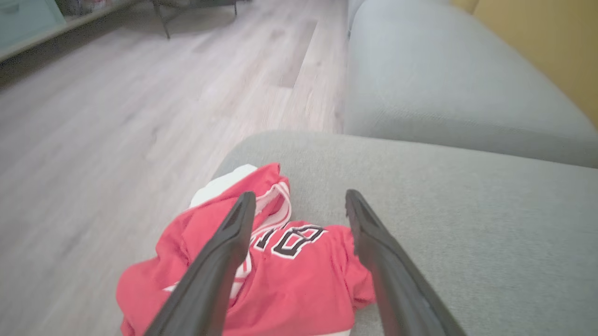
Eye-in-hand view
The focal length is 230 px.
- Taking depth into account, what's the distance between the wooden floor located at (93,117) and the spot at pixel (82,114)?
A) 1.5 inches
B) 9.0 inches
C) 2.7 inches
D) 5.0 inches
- C) 2.7 inches
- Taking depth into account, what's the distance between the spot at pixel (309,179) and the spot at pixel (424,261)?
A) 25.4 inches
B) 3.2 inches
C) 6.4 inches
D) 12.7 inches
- C) 6.4 inches
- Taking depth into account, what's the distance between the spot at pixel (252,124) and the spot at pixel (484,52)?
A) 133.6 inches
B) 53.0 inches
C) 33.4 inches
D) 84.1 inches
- C) 33.4 inches
